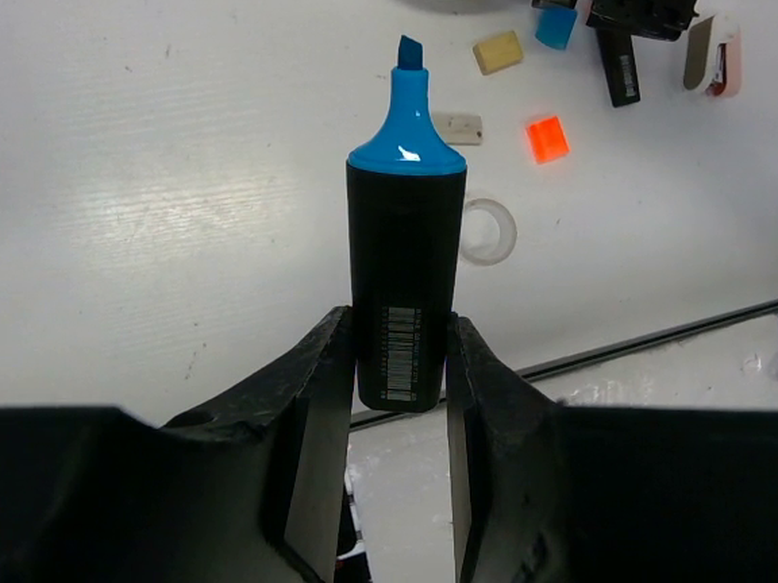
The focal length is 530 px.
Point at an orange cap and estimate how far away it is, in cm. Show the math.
Location: (547, 136)
Endpoints: (541, 120), (554, 158)
Apparent size = √((554 - 541)² + (158 - 120)²) = 40 px
True size ≈ 3.1 cm
Depth = focal length · true size / apparent size = 530 · 3.1 / 40 = 41.1 cm
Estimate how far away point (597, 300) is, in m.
0.439
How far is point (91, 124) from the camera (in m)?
0.340
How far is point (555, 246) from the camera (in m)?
0.427
